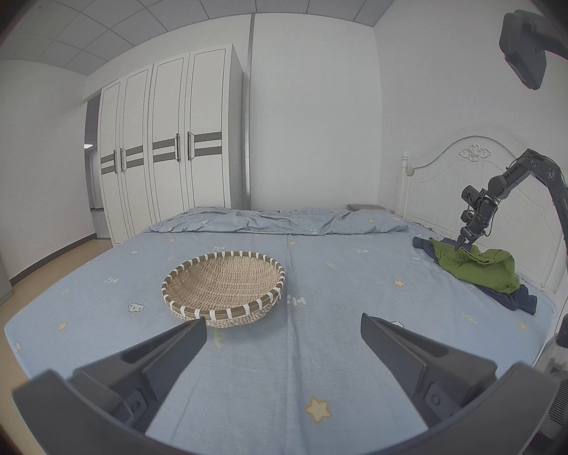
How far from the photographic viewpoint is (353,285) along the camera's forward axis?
1.484 ft

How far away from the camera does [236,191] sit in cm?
158.1

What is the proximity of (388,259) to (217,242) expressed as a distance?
0.747 m

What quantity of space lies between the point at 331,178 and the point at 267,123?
0.927 m

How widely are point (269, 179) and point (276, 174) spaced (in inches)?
3.63

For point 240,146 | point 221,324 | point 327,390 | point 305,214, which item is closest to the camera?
point 327,390

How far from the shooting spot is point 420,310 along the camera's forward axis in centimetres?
32.7

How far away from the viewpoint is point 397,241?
2.557 feet

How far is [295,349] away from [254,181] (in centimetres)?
178.4

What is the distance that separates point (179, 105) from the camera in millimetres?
1131

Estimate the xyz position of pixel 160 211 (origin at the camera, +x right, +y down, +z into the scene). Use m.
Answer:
(-1.156, -0.162, 1.385)

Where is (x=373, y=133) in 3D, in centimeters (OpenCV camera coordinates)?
(103.2, -109.9, 171.3)

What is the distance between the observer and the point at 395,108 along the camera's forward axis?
1.323 meters

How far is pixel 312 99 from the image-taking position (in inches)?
63.41

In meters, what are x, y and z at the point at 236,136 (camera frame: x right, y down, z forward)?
(-0.448, -0.862, 1.476)

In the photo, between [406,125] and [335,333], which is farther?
[406,125]

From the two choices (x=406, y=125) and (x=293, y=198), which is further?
(x=293, y=198)

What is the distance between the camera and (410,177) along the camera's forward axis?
1.224 metres

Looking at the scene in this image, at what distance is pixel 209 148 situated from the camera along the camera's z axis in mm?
1257

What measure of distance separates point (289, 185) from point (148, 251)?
1517 millimetres

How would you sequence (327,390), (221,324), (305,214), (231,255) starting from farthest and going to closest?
(305,214) → (231,255) → (221,324) → (327,390)

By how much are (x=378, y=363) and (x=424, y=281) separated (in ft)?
1.243

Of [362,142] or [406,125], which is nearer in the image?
[406,125]
